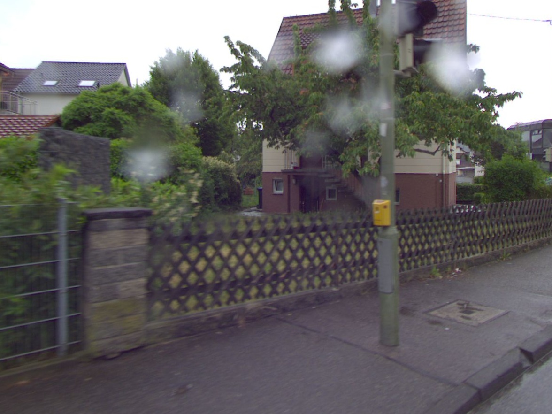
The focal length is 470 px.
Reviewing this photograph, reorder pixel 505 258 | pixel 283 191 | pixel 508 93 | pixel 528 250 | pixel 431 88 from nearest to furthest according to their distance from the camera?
1. pixel 505 258
2. pixel 528 250
3. pixel 508 93
4. pixel 431 88
5. pixel 283 191

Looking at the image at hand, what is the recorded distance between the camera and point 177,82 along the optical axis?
25.5 metres

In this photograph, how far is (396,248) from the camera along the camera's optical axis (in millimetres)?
8526

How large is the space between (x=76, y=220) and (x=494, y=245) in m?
7.95

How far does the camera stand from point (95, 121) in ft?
49.1

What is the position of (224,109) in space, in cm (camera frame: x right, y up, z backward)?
(-165, 302, -1473)

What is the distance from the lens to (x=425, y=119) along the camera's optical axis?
35.6 ft

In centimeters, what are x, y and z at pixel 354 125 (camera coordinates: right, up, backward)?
(174, 176, -1030)

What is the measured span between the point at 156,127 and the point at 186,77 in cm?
1088

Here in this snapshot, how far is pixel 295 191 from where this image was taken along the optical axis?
63.1ft

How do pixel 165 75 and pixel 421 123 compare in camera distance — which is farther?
pixel 165 75

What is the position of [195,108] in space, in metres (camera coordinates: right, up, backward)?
(-4.39, 5.16, -24.91)

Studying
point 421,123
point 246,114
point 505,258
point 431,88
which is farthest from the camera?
point 246,114

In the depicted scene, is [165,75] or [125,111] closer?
[125,111]

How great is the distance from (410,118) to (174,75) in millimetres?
17977

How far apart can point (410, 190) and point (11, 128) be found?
13.5m

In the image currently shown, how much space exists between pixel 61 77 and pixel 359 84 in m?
29.8

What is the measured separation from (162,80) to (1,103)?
376 inches

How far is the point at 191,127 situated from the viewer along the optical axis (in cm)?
2531

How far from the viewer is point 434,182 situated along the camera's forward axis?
1710 cm

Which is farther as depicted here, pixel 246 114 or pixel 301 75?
pixel 246 114

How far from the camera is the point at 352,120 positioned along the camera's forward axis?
10178 mm

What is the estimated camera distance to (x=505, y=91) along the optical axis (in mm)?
11405
